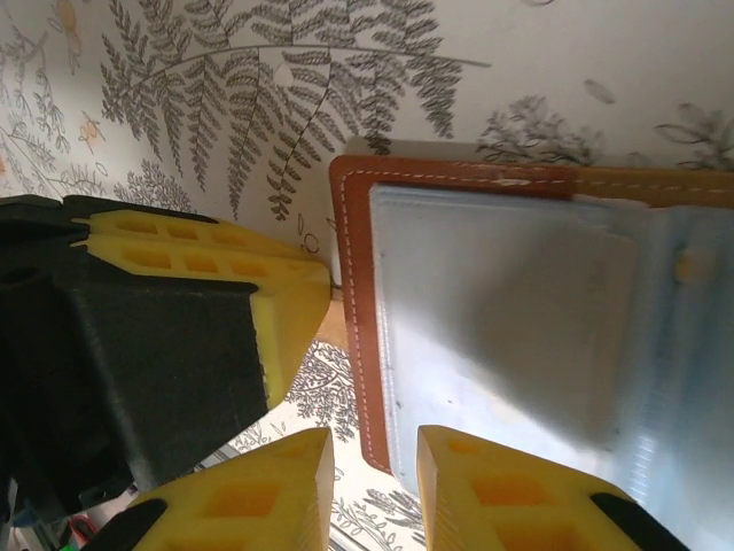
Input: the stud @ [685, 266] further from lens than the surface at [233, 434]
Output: no
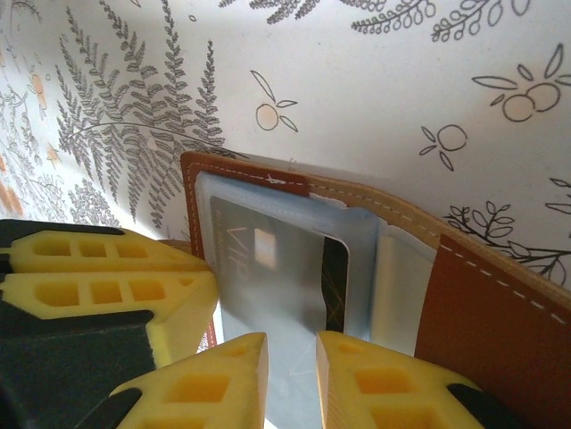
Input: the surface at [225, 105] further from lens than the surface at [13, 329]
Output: yes
